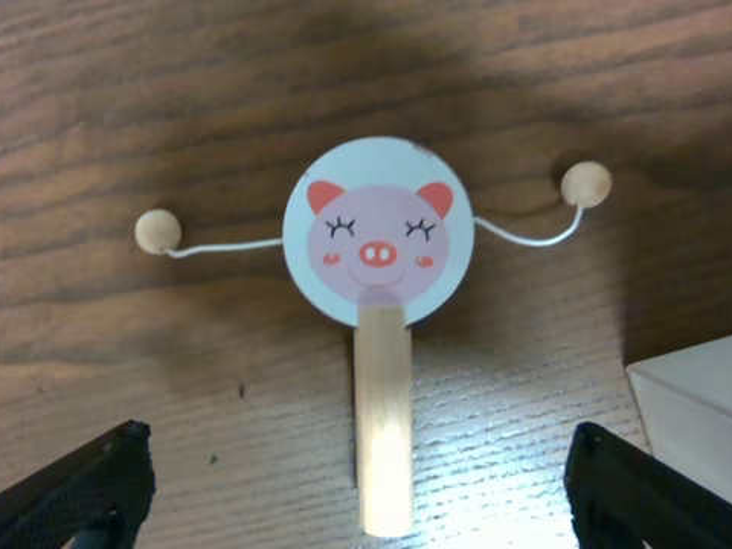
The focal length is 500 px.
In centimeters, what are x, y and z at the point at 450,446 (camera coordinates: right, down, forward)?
(2.4, 4.8, 14.0)

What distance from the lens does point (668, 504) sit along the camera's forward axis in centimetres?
6.8

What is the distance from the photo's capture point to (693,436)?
0.113 meters

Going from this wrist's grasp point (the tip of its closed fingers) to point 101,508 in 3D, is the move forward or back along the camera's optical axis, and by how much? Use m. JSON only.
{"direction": "back", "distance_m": 0.017}

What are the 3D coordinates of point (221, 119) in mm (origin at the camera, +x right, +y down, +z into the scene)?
(-41, -44, 140)

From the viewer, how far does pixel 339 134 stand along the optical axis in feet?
0.455

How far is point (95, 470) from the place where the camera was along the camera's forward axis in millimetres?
76

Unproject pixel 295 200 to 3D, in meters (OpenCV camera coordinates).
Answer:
(-0.019, -0.019, 0.130)

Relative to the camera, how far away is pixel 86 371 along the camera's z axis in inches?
5.70

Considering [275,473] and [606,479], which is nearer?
[606,479]

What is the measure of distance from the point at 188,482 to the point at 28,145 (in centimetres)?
11.1

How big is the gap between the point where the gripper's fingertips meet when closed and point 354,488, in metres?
0.055

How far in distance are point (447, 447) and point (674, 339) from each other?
2.71 inches

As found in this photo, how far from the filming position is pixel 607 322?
0.449 ft

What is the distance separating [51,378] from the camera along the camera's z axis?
0.477 ft

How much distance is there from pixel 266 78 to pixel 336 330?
74 mm

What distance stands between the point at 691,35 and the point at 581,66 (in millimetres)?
29

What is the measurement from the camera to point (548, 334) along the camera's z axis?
0.138m

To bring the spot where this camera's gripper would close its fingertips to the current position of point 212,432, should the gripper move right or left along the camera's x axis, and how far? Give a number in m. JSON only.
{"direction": "left", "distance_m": 0.041}

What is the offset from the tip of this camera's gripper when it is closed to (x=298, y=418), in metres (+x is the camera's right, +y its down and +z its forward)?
(-0.016, 0.008, 0.047)

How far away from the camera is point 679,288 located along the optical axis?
136 mm

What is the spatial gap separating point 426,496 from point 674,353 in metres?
0.079

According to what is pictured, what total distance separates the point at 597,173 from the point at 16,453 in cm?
18.6

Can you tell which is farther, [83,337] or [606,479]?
[83,337]

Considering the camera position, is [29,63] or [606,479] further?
[29,63]
